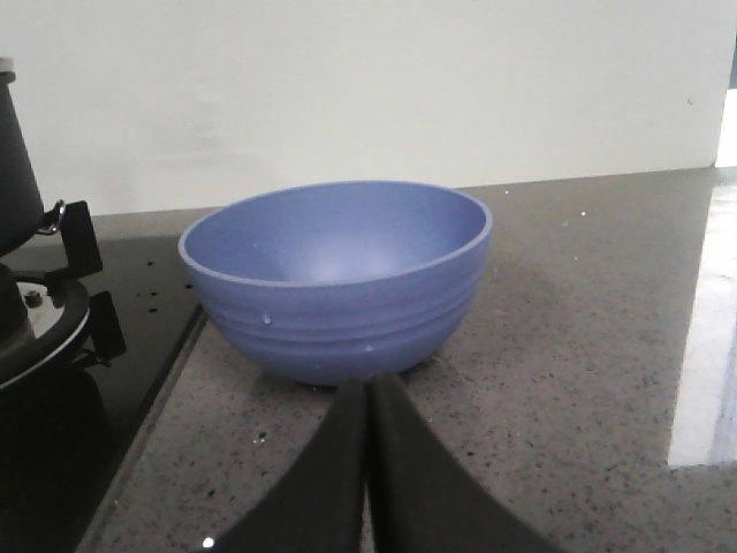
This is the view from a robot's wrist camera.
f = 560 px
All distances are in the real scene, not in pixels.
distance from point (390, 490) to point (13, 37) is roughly 59.2 cm
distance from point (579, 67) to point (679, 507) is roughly 48.3 cm
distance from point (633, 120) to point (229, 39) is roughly 41.9 cm
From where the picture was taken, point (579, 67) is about 57.4 cm away.
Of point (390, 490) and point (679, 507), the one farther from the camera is point (679, 507).
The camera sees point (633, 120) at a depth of 60.0 cm.
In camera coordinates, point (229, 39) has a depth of 53.0 cm.
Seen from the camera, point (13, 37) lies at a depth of 51.0 cm.
